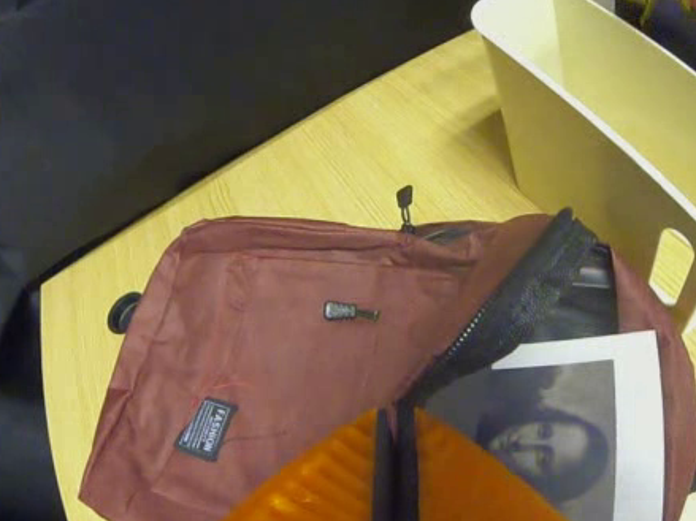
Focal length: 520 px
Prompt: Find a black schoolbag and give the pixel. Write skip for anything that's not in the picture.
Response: skip

